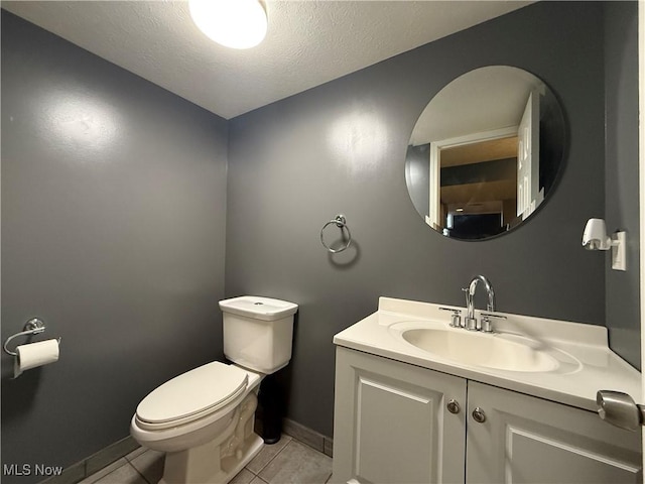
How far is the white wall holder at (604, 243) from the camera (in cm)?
73.0
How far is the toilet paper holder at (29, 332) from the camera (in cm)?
110.5
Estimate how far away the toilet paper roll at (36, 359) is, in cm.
103.8
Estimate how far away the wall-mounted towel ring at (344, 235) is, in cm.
141.7
